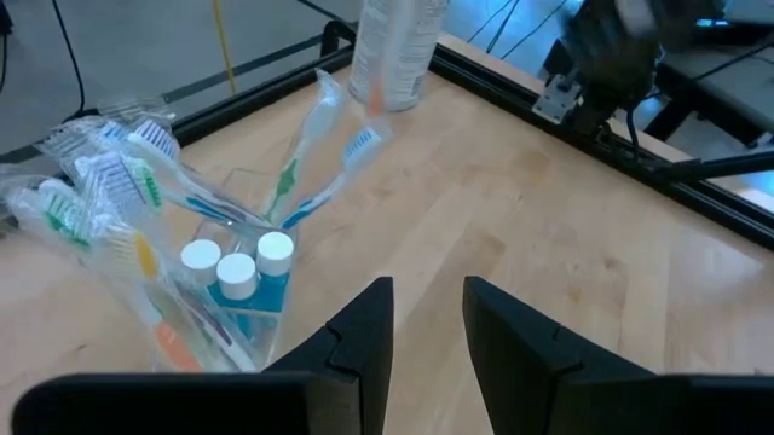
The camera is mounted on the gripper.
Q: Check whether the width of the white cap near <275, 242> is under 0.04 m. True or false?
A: True
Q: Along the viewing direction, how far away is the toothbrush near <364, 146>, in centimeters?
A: Maybe 22.9 cm.
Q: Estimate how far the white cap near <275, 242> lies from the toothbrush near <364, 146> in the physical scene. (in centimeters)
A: I'd say 8.5 cm.
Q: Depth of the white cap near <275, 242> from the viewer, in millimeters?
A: 251 mm, roughly.
